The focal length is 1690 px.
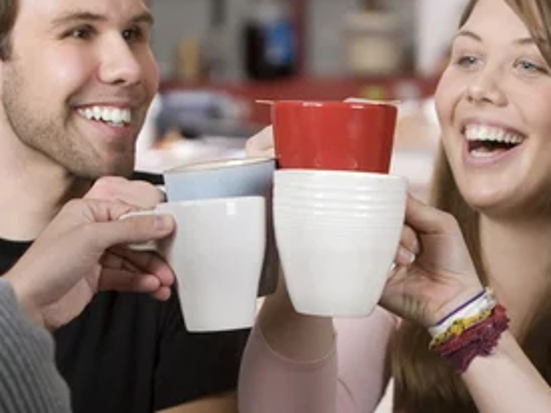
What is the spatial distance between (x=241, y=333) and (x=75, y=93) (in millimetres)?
325

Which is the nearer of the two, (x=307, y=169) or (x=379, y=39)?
(x=307, y=169)

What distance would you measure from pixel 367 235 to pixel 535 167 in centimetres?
71

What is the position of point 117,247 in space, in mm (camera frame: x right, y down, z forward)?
(-123, 32, 1315)

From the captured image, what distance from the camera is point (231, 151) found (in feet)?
17.0

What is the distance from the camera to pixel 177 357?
1.82m

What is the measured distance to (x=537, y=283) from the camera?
1.91 m

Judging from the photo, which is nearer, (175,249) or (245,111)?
(175,249)

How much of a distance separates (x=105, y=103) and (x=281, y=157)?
0.70 meters

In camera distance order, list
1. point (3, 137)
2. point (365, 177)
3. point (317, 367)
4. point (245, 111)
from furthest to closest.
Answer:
1. point (245, 111)
2. point (3, 137)
3. point (317, 367)
4. point (365, 177)

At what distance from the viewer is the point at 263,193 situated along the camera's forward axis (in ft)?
4.12

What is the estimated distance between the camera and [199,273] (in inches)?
48.4

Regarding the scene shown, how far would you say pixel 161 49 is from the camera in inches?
312

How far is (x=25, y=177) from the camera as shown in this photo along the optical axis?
1.92 metres

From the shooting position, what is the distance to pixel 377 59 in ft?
24.8

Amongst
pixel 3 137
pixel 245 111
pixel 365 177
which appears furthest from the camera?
pixel 245 111

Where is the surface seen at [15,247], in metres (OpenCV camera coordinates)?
(-0.29, 0.05, 1.88)

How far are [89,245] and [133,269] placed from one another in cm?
9

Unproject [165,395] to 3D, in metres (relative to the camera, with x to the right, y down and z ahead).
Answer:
(-0.12, 0.20, 1.81)

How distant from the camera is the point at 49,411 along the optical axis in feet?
3.28

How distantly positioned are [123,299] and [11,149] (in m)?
0.23

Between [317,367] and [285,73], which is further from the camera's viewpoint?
[285,73]

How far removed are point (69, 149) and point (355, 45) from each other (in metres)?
5.76
